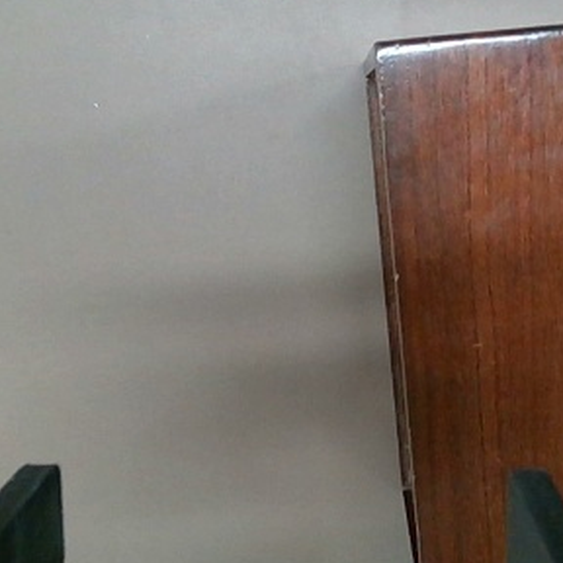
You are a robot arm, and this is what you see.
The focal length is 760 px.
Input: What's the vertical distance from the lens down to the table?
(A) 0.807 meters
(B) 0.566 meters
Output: B
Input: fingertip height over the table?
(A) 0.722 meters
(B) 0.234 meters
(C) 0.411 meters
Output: C
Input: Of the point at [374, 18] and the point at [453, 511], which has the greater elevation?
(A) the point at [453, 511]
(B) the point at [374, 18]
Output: A
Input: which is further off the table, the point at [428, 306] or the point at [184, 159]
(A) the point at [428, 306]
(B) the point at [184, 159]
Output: A
